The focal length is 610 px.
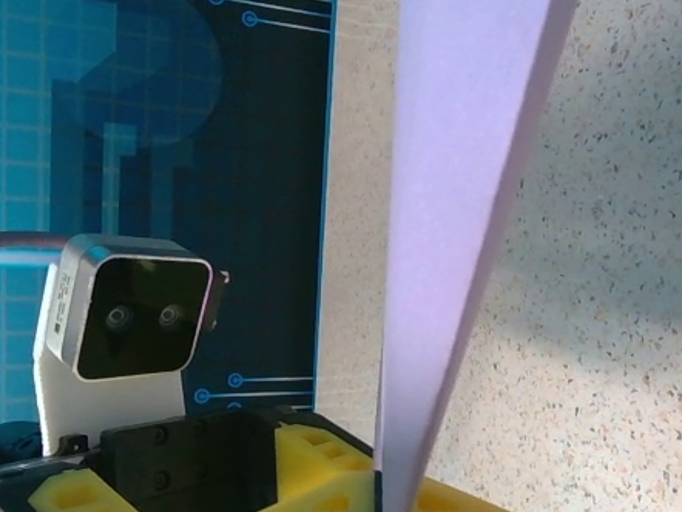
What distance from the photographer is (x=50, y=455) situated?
0.199 metres

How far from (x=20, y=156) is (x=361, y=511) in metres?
0.699

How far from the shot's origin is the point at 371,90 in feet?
1.887

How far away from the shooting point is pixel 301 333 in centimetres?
76.6

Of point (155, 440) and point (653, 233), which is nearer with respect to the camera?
point (155, 440)

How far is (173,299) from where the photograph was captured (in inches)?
8.07

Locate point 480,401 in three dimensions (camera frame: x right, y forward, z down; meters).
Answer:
(0.085, 0.359, 0.088)

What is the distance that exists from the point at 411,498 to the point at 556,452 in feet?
0.826

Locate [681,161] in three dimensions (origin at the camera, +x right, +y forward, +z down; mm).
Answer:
(132, 226, -37)

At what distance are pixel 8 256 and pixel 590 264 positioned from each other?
0.615 m

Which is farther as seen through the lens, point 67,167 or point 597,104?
point 67,167

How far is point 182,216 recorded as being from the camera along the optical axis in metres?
0.719

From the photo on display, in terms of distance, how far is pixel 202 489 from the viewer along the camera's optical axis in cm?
21.5

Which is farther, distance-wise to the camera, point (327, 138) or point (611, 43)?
point (327, 138)

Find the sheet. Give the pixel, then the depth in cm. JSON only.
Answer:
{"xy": [476, 107], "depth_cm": 4.9}

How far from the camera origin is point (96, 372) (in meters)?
0.193

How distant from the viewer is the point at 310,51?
0.749 meters

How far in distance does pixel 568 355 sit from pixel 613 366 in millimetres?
30
